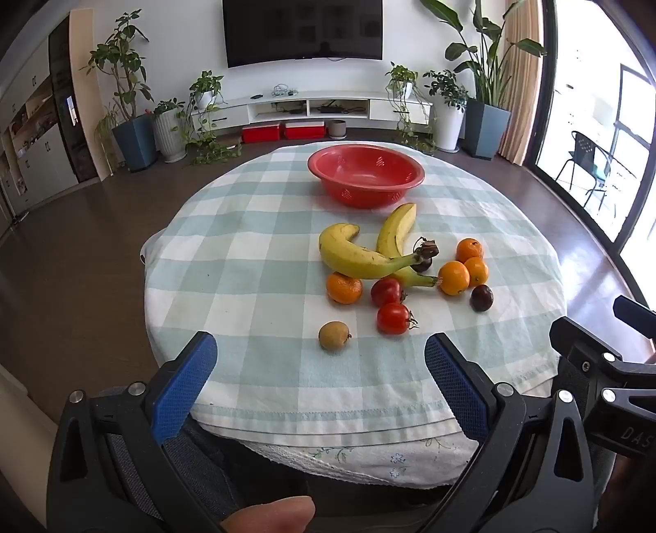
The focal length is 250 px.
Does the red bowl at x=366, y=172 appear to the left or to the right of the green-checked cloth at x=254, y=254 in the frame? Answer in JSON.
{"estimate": "right"}
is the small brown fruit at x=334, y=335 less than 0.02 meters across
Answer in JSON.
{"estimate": false}
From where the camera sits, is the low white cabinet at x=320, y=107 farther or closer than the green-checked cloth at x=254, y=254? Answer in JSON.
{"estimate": "farther"}
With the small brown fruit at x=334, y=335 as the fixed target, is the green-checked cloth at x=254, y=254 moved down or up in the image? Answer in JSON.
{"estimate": "down"}
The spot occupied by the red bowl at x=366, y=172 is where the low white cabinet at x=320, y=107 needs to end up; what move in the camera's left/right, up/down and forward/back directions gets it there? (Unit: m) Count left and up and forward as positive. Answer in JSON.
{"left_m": -0.091, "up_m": -1.206, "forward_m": -1.475}
